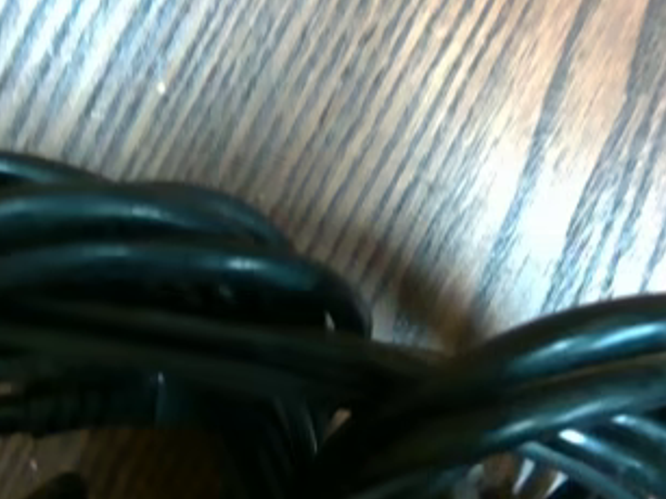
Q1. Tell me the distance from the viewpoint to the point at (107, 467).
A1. about 10.7 cm

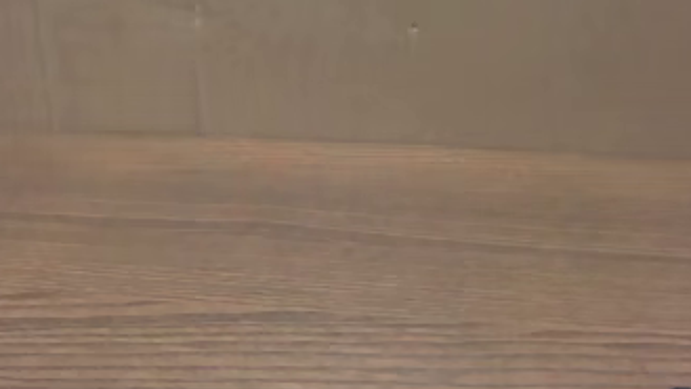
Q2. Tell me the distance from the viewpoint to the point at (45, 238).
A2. about 47.5 cm

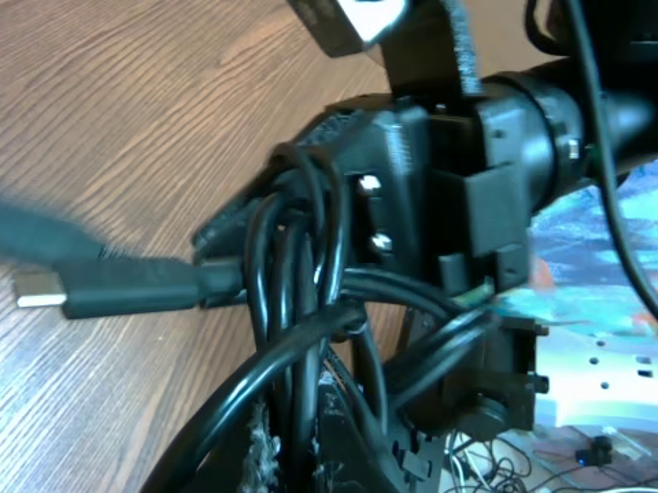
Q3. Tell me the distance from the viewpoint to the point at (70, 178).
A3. about 41.1 cm

